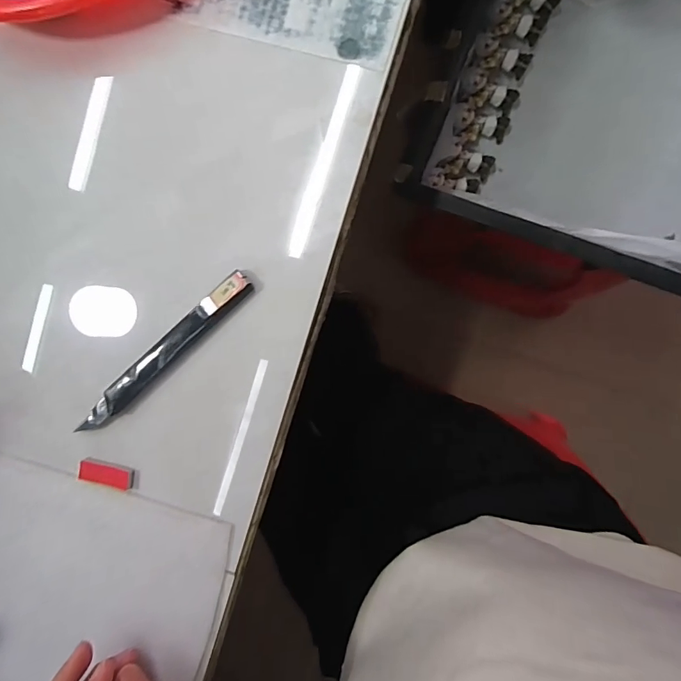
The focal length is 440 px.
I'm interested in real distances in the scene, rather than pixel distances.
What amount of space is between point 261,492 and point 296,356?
0.090 m

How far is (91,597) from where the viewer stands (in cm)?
28.5

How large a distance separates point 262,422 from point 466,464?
0.255 metres

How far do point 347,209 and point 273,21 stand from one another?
120 mm

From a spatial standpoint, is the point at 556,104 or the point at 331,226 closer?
the point at 331,226

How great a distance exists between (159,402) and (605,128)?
534 mm

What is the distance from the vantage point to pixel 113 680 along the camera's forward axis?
0.255 meters

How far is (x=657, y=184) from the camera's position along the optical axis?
18.67 inches

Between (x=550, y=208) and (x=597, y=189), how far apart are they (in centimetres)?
5.3

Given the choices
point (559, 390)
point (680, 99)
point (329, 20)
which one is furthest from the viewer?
point (559, 390)

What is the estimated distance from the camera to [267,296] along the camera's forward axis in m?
0.266

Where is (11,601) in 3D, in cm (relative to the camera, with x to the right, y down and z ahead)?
(-22.1, 17.5, 29.3)

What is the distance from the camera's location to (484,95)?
475mm

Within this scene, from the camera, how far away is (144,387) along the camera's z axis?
10.91 inches

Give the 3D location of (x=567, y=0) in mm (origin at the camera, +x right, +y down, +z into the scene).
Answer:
(244, -365, 469)

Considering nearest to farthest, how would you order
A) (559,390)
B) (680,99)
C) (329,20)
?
(329,20) < (680,99) < (559,390)

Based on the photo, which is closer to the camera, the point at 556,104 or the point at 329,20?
the point at 329,20

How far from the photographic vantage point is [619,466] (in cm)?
89.8

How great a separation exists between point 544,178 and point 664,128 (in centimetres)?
12.4

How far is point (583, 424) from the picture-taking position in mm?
927

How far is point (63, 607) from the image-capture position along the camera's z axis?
28.7 centimetres

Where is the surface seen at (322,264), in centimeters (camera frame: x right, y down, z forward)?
(-1.1, -4.6, 26.0)

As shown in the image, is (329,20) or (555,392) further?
(555,392)
